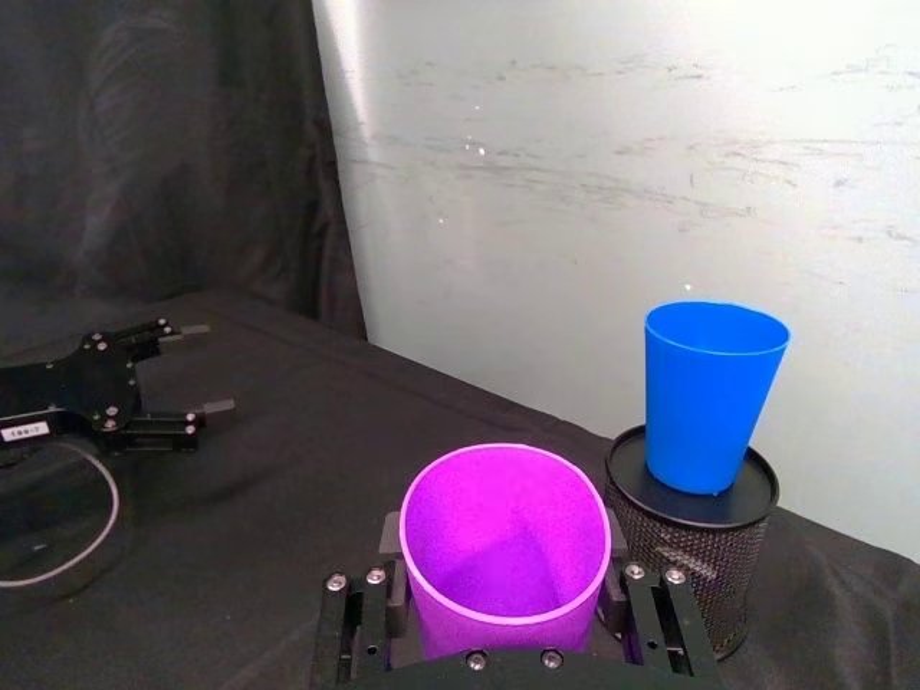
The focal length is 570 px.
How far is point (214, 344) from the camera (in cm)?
68.1
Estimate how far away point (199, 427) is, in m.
0.346
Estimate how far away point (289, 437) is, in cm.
50.0
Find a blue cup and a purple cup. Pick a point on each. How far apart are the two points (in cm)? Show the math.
Blue cup: at (713, 355), depth ≈ 24.0 cm
Purple cup: at (503, 523), depth ≈ 16.6 cm
Difference across the image ≈ 10.6 cm
Depth difference = 24.0 − 16.6 = 7.4 cm
Straight-line distance = √(difference across the image² + depth difference²) = √(10.6² + 7.4²) = 12.9 cm
